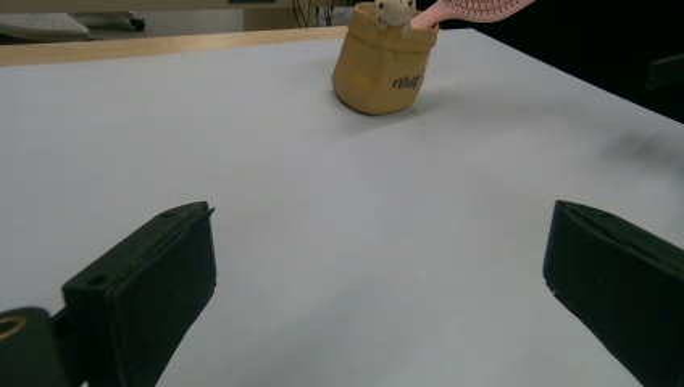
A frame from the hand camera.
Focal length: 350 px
distance from camera to the spot at pixel (357, 184)?
Options: 417 mm | 140 mm | 241 mm
=> 241 mm
distance from camera to the spot at pixel (271, 76)?
Options: 514 mm | 226 mm | 150 mm | 341 mm
=> 341 mm
distance from camera to the spot at pixel (287, 74)?
Options: 88 mm | 703 mm | 176 mm | 351 mm
=> 351 mm
distance from camera to the spot at pixel (137, 336)?
Options: 32 mm | 61 mm
=> 61 mm
distance from camera to the spot at pixel (194, 39)?
Options: 850 mm | 208 mm | 103 mm | 420 mm
=> 420 mm
distance from camera to the spot at pixel (349, 355)?
Options: 40 mm | 298 mm | 78 mm | 153 mm
=> 153 mm
Compute the depth of the spot at pixel (591, 162) in camera coordinates.
Options: 328 mm | 511 mm | 796 mm
=> 328 mm
Using depth, how far is the spot at pixel (287, 74) from the spot at pixel (194, 39)?
Options: 41 mm | 308 mm | 157 mm | 80 mm
=> 157 mm
